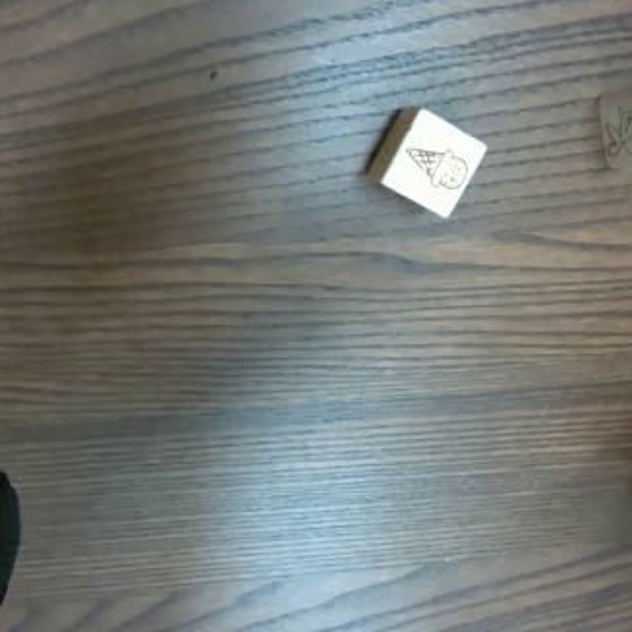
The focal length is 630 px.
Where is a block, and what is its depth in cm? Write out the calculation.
Location: (431, 155)
Edge pixels: (407, 196), (448, 123)
Size in pixels = sqrt((448 - 407)^2 + (196 - 123)^2) = 84 px
Actual size ≈ 2.9 cm
Distance = focal length * actual size / size in pixels = 630 * 2.9 / 84 = 21.8 cm
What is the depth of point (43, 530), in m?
0.277
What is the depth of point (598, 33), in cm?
25.3
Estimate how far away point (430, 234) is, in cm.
26.5
